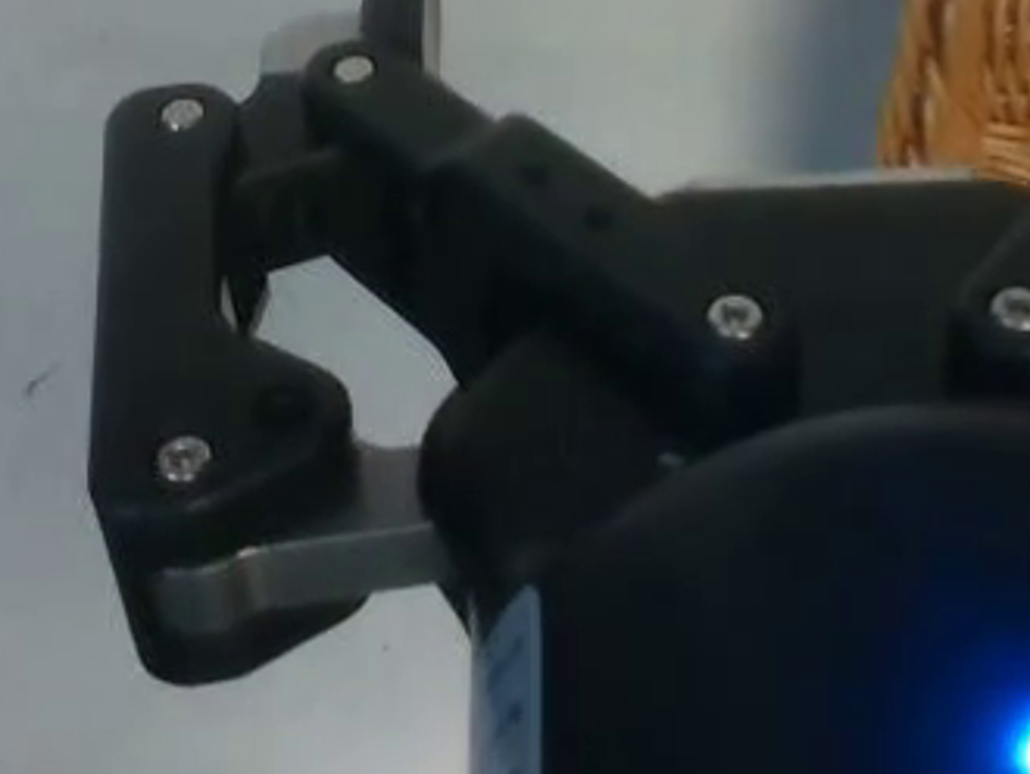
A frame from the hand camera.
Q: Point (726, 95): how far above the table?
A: 0 centimeters
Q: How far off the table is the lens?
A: 41 centimeters
